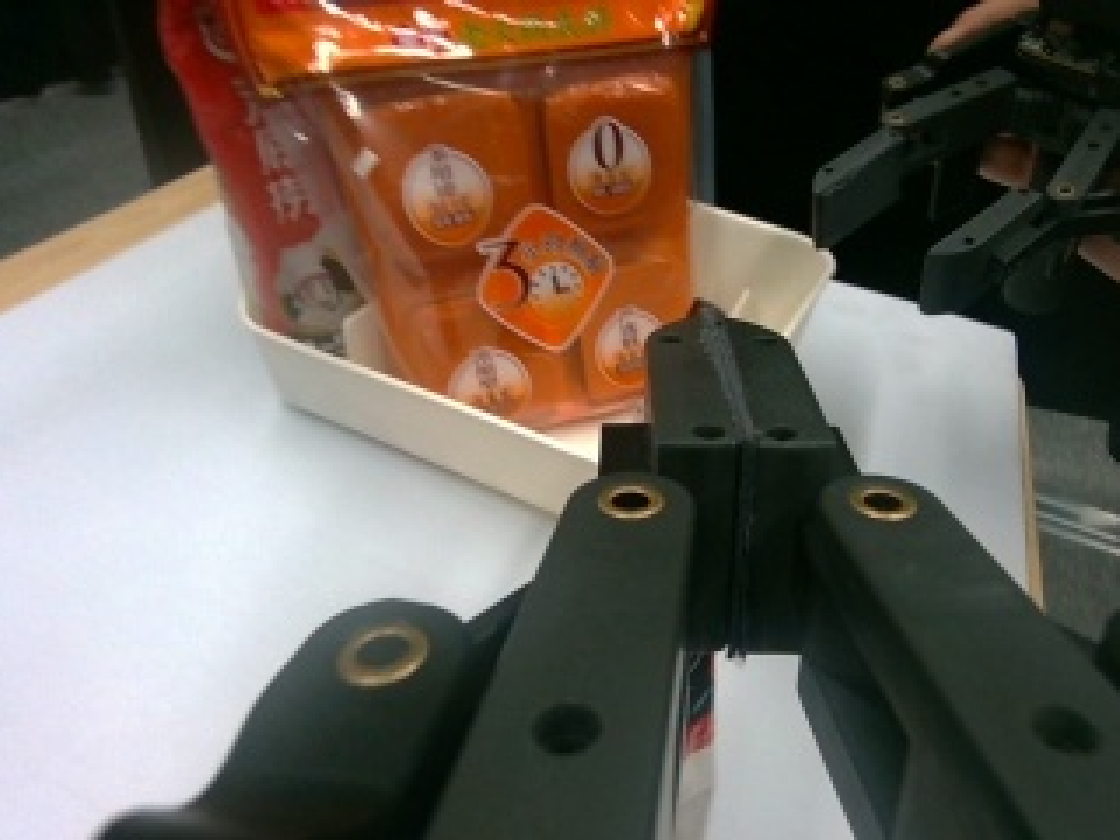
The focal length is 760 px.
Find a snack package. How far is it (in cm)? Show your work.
Pixel: (299, 250)
Opposite edges: (223, 186), (322, 153)
Span in pixels = sqrt((322 - 223)**2 + (186 - 153)**2) = 104 px
Actual span ~ 3.9 cm
Depth = focal length * actual span / span in pixels = 760 * 3.9 / 104 = 28.5 cm
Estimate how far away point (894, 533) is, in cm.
7.2
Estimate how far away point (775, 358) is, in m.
0.112
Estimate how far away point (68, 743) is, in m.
0.232
